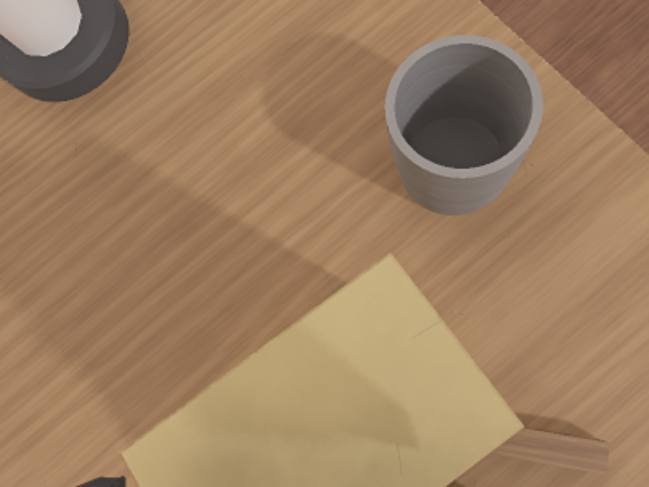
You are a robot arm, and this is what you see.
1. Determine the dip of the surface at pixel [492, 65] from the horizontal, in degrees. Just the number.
89
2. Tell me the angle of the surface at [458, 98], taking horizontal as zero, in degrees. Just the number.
86
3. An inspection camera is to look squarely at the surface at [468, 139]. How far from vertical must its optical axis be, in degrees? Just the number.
0
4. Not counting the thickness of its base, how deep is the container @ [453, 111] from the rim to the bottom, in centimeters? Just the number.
6.7
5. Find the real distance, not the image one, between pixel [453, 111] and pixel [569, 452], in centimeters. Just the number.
19.3
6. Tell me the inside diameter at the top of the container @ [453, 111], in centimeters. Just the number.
6.2
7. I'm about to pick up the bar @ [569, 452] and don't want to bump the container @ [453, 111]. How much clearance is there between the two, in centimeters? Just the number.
10.9
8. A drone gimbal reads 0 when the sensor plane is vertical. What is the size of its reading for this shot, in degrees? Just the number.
73
